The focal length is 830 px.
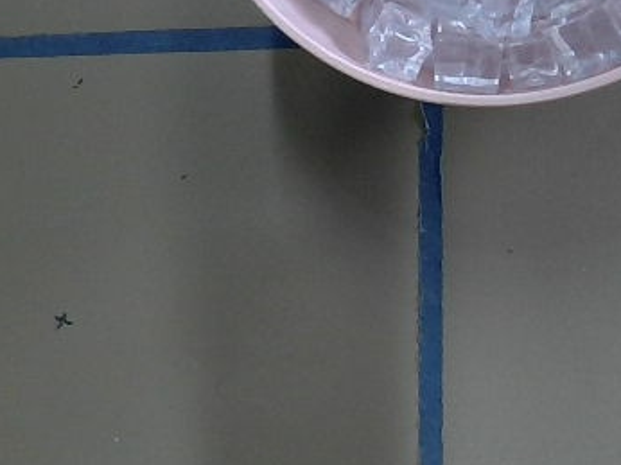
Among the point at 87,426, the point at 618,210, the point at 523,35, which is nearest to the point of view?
the point at 523,35

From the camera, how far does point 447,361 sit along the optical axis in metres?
0.352

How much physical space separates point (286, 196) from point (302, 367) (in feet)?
0.247

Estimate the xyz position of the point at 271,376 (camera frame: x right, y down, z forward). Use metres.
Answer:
(-0.017, 0.063, 0.370)

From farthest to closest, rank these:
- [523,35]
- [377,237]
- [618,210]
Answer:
[377,237] > [618,210] > [523,35]

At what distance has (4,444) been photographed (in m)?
0.397

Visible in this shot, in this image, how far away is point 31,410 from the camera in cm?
39.5

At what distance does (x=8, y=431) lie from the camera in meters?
0.397

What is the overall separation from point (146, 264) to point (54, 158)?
6.5 cm

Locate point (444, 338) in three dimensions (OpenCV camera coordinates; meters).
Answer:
(0.057, 0.046, 0.353)

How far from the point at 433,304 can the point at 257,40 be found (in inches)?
5.53

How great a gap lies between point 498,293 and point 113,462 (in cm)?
18.9

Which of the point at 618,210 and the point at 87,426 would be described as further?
the point at 87,426

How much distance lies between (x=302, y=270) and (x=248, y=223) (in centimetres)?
3.2

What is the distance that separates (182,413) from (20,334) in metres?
0.084

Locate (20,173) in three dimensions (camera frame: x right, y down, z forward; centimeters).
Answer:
(-13.2, -2.7, 39.8)

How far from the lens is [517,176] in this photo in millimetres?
347

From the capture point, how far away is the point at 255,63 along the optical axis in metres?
0.374

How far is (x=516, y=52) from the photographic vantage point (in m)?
0.293

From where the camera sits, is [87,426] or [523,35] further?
[87,426]

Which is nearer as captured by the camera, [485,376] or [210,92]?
[485,376]

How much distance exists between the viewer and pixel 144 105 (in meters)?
0.385

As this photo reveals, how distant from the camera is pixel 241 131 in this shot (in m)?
0.375
